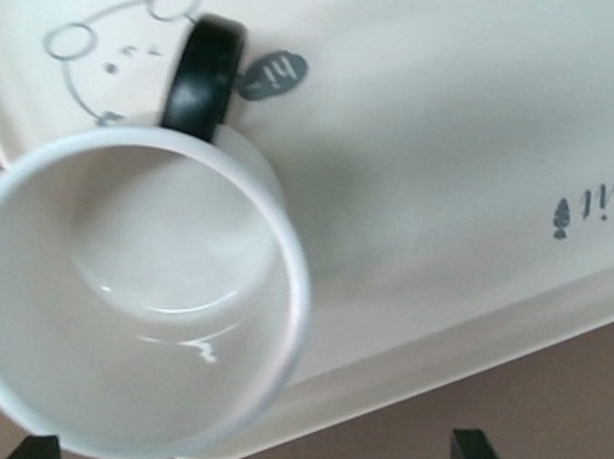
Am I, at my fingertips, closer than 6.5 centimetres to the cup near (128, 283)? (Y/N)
N.
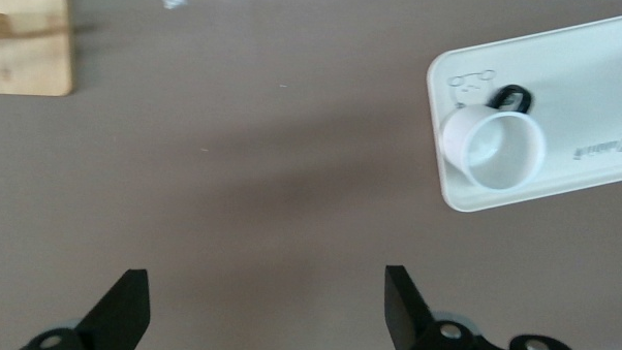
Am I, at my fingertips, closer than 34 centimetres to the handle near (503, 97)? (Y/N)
N.
